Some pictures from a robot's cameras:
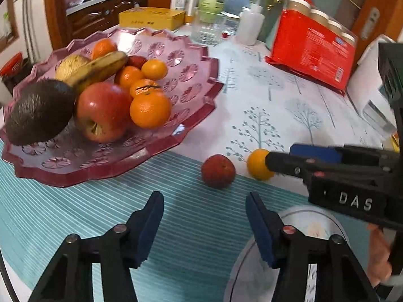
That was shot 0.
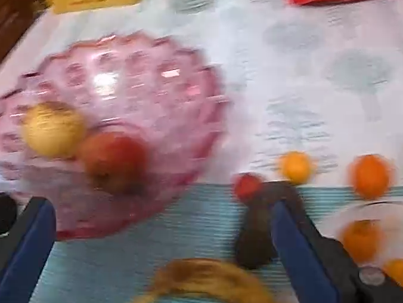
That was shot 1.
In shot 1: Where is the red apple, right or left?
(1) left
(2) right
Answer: (1) left
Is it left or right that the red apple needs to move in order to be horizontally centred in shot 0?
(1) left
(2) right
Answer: (2) right
